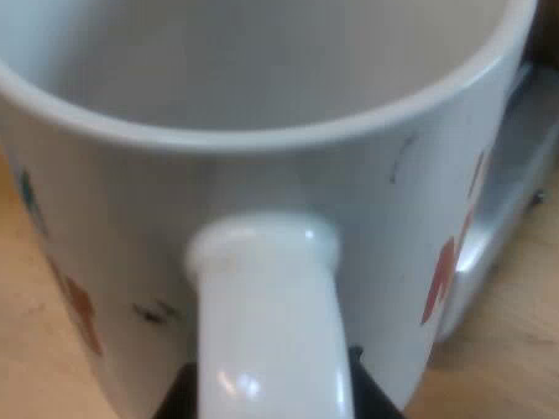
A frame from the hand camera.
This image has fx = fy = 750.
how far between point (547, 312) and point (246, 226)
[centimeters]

25.7

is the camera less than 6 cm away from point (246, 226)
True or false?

false

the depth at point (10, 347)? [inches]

12.5

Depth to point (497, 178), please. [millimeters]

299

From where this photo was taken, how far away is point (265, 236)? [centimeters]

9.3

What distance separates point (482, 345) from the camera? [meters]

0.310

